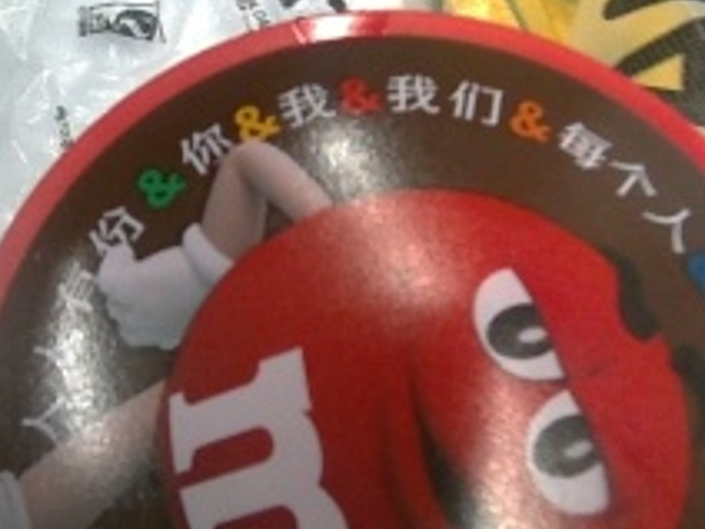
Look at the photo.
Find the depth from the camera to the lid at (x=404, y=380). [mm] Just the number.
45
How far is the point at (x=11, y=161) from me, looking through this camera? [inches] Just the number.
6.3
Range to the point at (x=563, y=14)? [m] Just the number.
0.173
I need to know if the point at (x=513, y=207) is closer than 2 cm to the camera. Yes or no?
No
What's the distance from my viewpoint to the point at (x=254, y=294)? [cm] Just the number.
4.6
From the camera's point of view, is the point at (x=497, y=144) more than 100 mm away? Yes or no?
No
